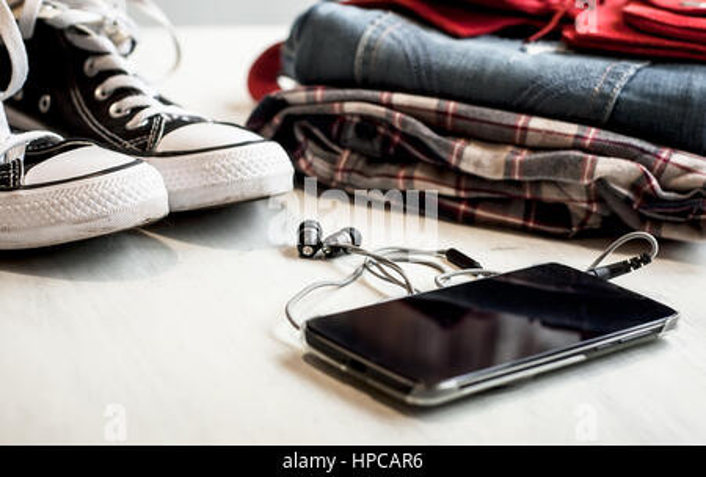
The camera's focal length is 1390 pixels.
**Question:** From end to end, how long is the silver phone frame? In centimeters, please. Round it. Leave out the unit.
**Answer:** 14

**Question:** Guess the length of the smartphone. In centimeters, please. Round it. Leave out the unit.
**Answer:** 14

